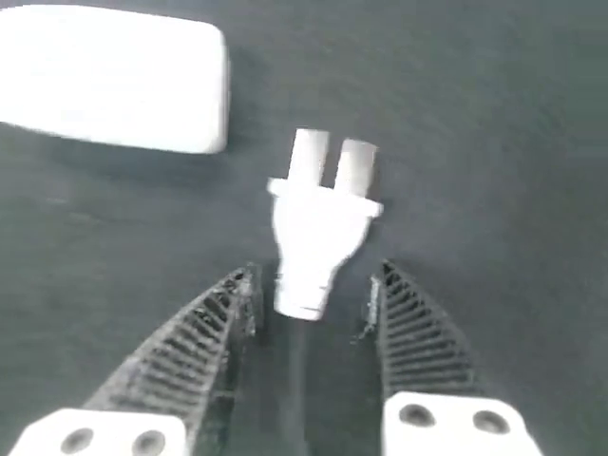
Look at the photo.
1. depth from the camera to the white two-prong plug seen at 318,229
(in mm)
127
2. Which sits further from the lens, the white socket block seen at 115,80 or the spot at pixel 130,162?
spot at pixel 130,162
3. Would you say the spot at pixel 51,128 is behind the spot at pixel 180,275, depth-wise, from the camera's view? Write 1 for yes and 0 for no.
0
